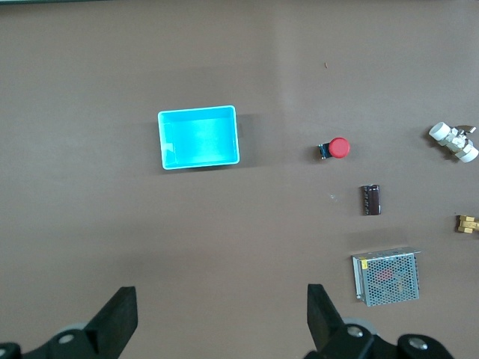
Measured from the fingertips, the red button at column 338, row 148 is 43cm away.
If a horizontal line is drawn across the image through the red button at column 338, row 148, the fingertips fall below it.
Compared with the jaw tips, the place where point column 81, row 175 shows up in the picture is higher.
